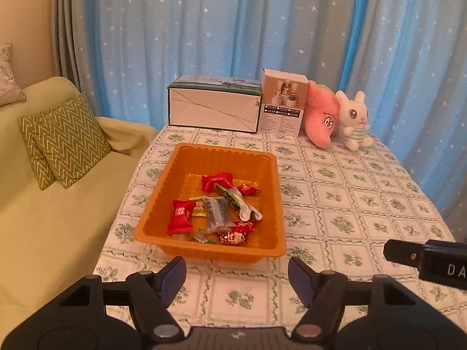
Suppose a robot must pull the green floral cloth at <346, 201>, not push it, so it lines up with the image centre. Which side of the green floral cloth at <346, 201> should the gripper hold, right or left?
(1) right
(2) left
2
Is the pink plush at <322, 107> closer to the image's right edge than to its left edge?
(1) yes
(2) no
1
